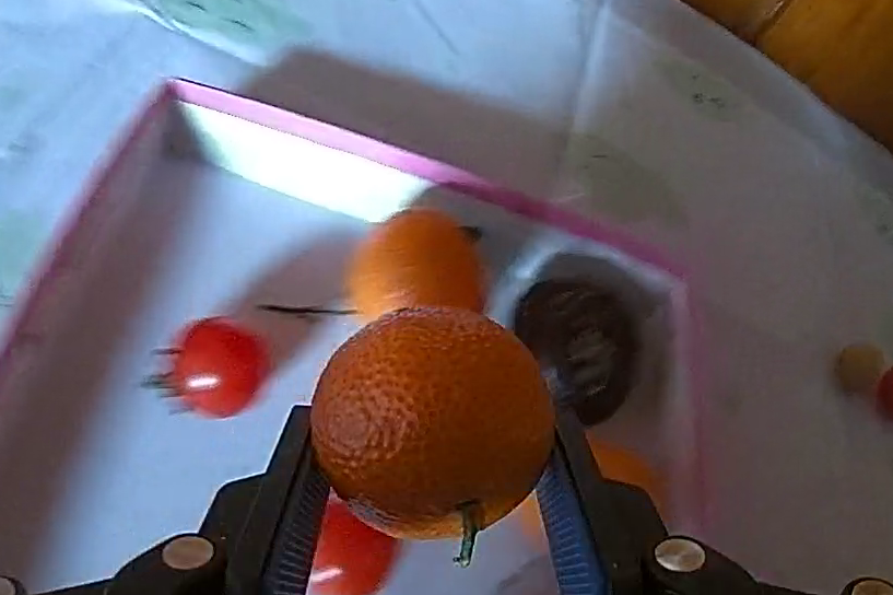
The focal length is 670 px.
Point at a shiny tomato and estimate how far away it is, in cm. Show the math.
Location: (219, 365)
Edges: (177, 345), (258, 391)
Size in pixels = √((258 − 177)² + (391 − 345)²) = 93 px
Real size ≈ 2.3 cm
Distance = focal length × real size ÷ size in pixels = 670 × 2.3 ÷ 93 = 16.6 cm
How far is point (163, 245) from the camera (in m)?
0.190
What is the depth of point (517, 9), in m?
0.331
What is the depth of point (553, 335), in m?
0.193
